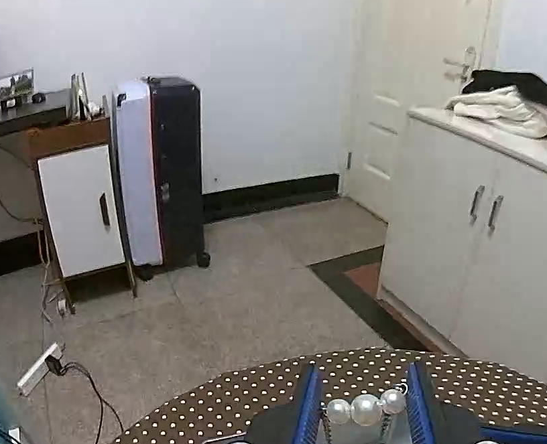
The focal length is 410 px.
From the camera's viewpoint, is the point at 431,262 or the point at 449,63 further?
the point at 449,63

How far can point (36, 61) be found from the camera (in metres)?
1.584

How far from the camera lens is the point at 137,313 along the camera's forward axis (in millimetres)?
1516

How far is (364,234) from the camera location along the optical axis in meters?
2.117

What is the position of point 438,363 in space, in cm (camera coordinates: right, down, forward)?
(15.9, 13.8, 36.5)

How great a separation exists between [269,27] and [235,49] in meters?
0.215

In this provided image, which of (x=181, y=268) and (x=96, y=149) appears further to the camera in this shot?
(x=181, y=268)

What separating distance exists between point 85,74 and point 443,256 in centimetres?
172.2

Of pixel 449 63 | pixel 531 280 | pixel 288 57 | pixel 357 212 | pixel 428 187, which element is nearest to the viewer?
pixel 531 280

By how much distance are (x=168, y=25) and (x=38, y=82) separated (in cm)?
66.6

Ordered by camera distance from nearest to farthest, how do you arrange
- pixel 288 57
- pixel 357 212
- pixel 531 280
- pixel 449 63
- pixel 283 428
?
pixel 283 428
pixel 531 280
pixel 449 63
pixel 288 57
pixel 357 212

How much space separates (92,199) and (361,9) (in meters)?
1.755

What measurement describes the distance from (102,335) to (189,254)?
531 mm

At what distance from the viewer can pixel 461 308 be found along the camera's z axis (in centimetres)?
118.7

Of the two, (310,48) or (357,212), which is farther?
(357,212)

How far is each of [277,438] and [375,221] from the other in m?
2.263

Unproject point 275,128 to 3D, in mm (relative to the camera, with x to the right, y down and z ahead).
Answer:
(-3, -526, 2301)

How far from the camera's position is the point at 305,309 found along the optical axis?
5.122 feet

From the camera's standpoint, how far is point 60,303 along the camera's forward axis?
59.97 inches

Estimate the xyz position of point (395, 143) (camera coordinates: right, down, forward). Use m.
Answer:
(0.619, -0.419, 2.080)

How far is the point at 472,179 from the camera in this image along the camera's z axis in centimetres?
107.7

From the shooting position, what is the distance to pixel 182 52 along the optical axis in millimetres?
1906

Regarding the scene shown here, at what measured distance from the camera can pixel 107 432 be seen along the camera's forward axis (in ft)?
3.357
